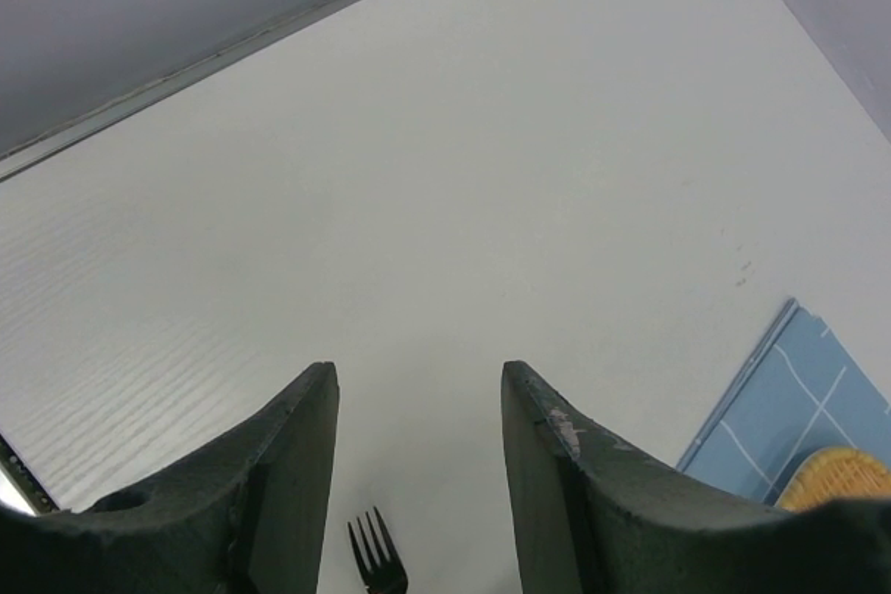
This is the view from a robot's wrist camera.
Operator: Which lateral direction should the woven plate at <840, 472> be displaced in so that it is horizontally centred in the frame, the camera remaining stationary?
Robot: left
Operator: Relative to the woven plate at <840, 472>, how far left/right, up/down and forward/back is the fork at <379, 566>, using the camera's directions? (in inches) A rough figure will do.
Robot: 13 to the left, 1 down, 4 back
